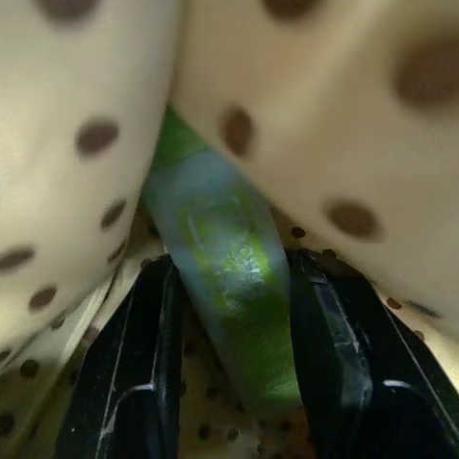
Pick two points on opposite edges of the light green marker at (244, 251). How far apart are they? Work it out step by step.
Actual span: about 2.4 cm
Endpoints: (182, 282), (278, 235)
Apparent span = sqrt((278 - 182)^2 + (282 - 235)^2) = 107 px
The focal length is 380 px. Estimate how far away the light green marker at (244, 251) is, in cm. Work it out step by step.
Distance from the camera = focal length * actual span / apparent span = 380 * 2.4 / 107 = 8.5 cm
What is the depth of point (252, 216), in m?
0.084
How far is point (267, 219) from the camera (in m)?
0.085
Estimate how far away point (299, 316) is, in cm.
7.9
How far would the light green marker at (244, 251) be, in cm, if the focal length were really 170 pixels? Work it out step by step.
Distance from the camera = focal length * actual span / apparent span = 170 * 2.4 / 107 = 3.8 cm
